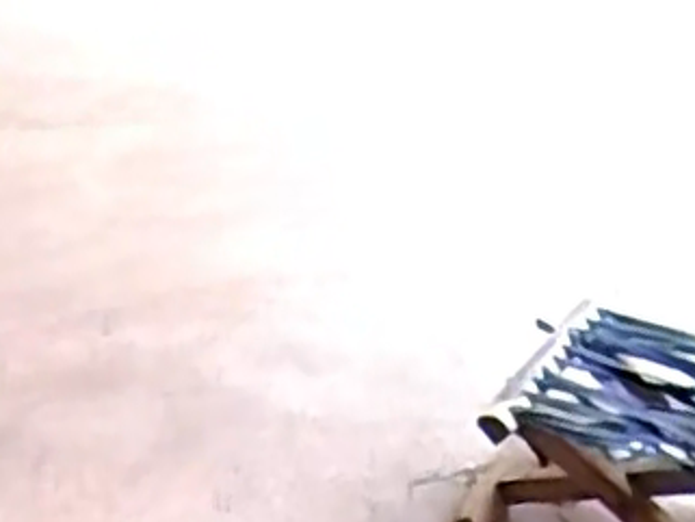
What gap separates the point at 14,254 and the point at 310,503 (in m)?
0.58

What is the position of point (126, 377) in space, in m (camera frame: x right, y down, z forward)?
(-0.225, 0.119, 1.277)

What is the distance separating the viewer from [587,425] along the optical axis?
3.490ft

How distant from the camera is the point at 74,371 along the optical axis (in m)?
1.30

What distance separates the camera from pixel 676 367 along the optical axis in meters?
1.15

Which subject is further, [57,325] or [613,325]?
[57,325]

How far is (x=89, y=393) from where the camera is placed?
4.161 feet

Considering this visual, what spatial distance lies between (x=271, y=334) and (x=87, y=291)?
0.719 feet

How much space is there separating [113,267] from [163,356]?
163 millimetres

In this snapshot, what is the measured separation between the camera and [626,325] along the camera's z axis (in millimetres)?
1203

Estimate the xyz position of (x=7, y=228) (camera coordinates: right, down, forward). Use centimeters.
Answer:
(-42.8, -4.1, 157.2)

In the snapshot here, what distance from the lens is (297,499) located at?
1170 millimetres

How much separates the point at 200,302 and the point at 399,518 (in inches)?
17.25

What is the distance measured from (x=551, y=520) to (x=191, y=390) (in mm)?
383

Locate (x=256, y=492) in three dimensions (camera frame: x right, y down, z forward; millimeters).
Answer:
(-86, 218, 1184)

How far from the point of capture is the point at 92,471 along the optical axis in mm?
1159

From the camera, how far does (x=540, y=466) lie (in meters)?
1.15

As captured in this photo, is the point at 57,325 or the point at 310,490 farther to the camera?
the point at 57,325

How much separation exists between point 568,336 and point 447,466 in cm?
17.4

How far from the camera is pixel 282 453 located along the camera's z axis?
120.6 centimetres
